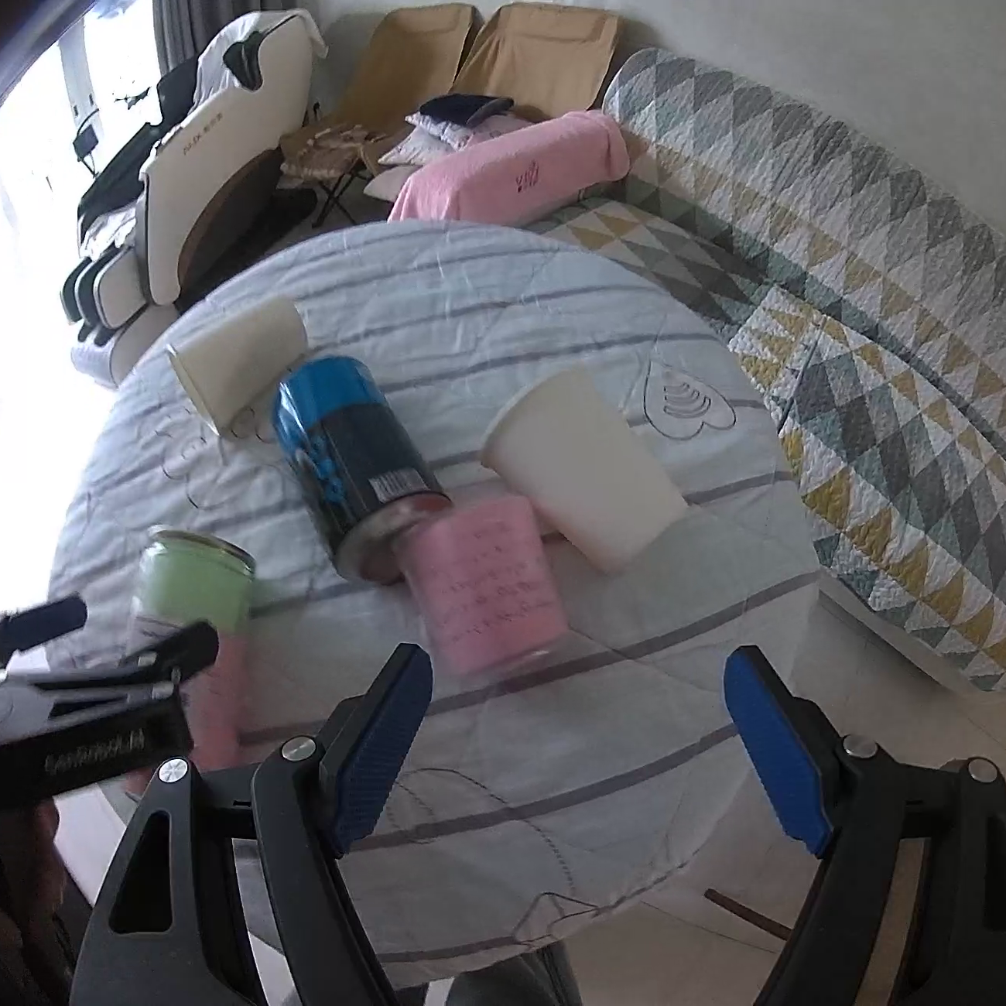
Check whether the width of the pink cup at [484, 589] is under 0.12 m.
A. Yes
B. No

A

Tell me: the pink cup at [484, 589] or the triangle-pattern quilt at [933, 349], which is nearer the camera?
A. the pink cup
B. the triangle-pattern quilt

A

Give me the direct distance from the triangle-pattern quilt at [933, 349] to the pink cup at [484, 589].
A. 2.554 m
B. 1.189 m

B

